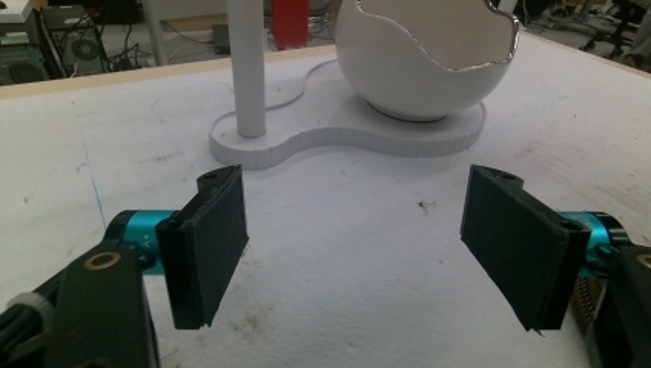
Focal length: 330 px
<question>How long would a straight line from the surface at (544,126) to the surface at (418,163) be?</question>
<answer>Approx. 16.2 centimetres.</answer>
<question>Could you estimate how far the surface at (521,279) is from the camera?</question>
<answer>Approx. 8.2 centimetres.</answer>
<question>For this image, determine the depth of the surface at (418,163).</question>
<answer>Approx. 25.4 centimetres.</answer>
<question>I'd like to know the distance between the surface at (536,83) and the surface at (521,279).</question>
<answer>Approx. 41.6 centimetres.</answer>
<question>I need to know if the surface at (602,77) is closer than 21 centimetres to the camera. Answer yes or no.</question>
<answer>No.</answer>
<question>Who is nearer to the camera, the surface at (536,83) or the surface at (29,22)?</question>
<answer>The surface at (536,83).</answer>
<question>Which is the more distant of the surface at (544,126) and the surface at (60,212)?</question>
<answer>The surface at (544,126).</answer>
